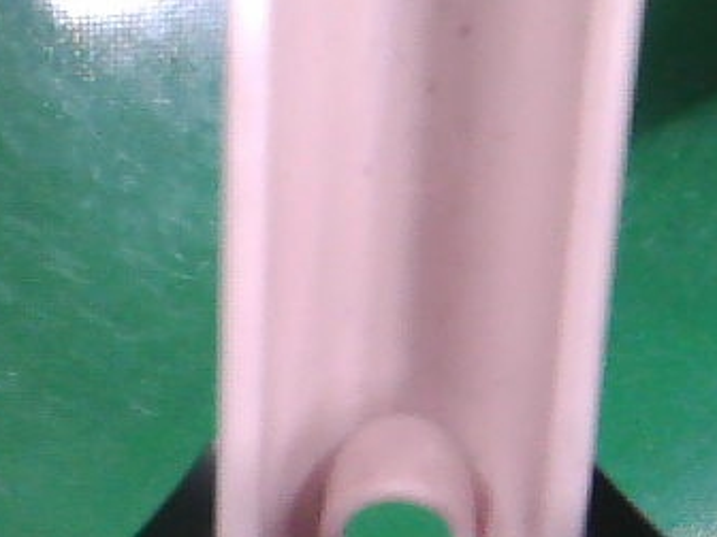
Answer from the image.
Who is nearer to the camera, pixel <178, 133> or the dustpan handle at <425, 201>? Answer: dustpan handle at <425, 201>
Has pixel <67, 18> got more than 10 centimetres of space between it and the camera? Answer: yes
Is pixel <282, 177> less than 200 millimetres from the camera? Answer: yes
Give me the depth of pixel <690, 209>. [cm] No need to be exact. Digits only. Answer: 18
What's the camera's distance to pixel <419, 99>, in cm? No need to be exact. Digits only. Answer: 11
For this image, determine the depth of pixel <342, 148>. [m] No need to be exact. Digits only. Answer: 0.11
